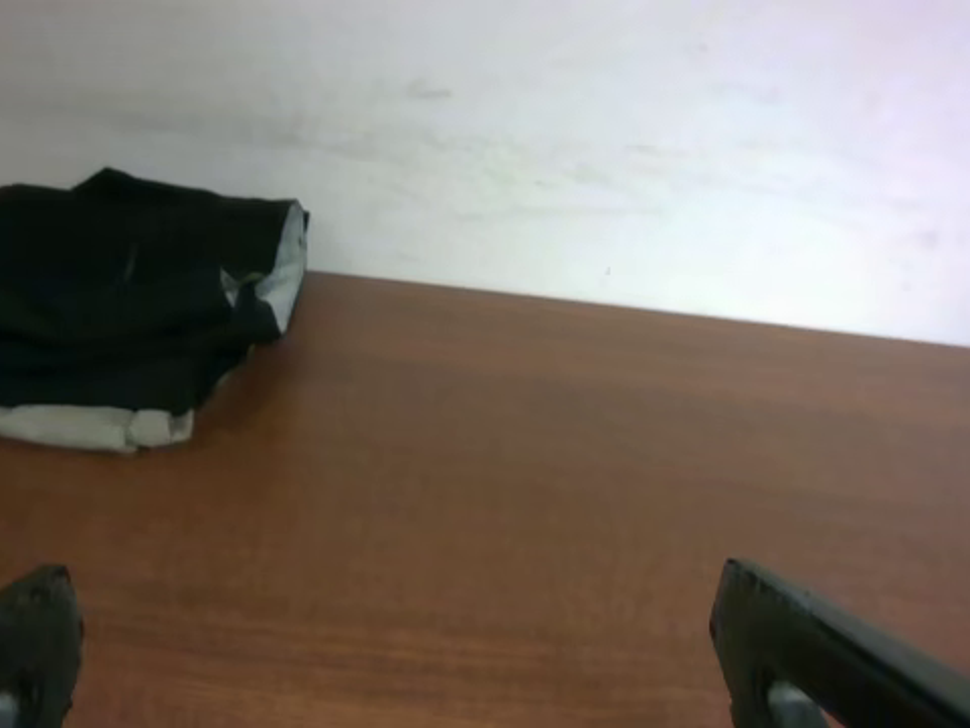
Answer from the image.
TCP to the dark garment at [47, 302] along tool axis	0.28 m
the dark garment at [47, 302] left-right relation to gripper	left
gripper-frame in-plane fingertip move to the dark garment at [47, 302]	left: 0.20 m, down: 0.06 m
